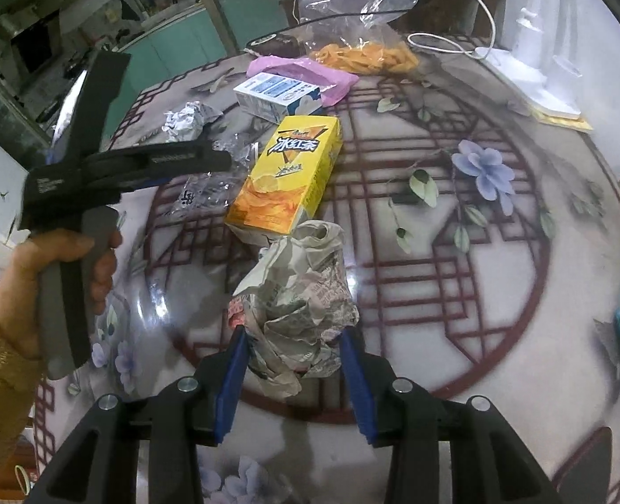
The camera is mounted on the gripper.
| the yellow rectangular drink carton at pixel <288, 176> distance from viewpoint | 8.2 in |
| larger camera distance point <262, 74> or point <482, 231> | Point <262, 74> |
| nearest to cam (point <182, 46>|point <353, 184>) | Point <353, 184> |
